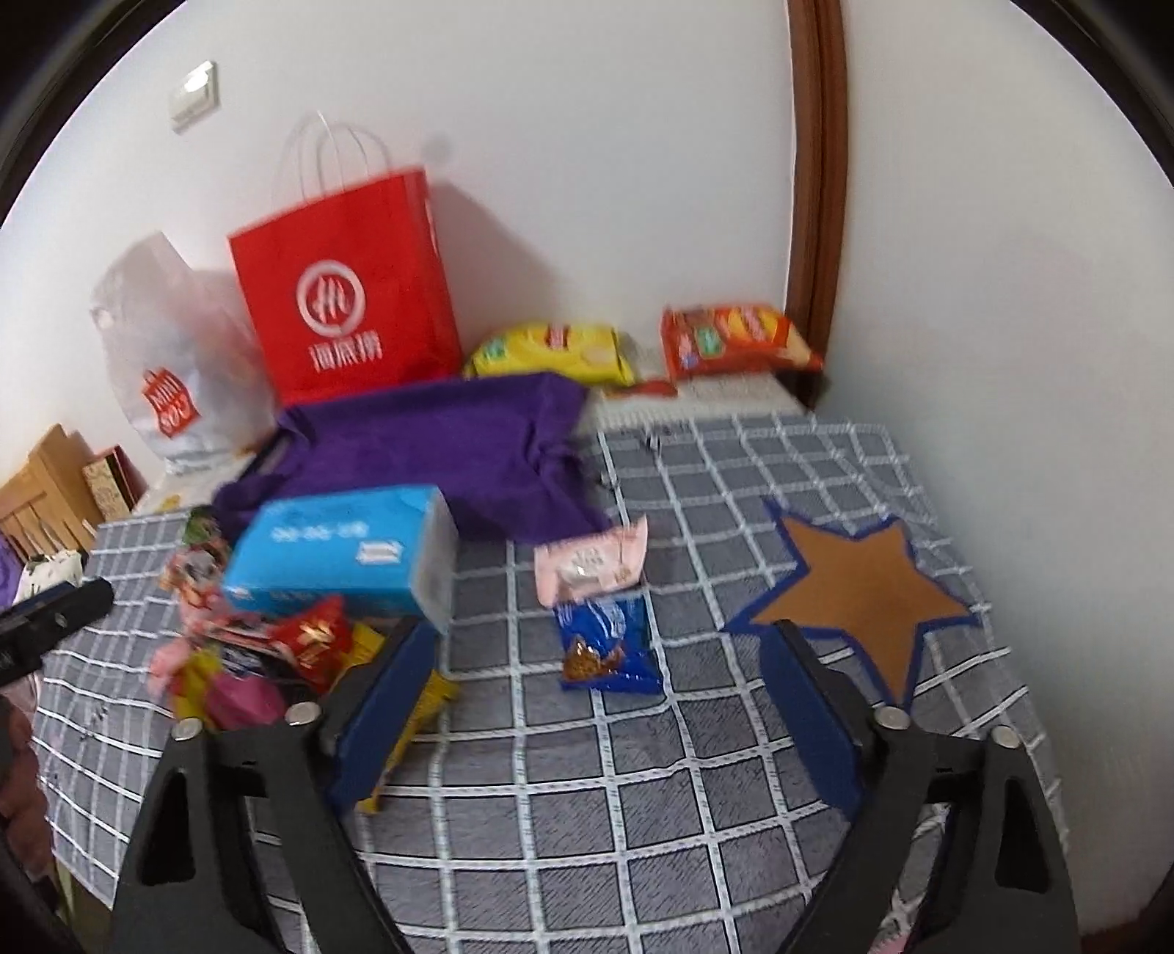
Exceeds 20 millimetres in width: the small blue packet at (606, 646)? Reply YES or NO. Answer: YES.
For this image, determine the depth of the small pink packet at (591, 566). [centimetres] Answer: Approximately 27.0 centimetres.
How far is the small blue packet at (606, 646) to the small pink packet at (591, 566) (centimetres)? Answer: Approximately 5.2 centimetres.
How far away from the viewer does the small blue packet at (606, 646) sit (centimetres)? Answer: Approximately 23.9 centimetres.
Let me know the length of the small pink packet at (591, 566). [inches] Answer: Approximately 2.8 inches.
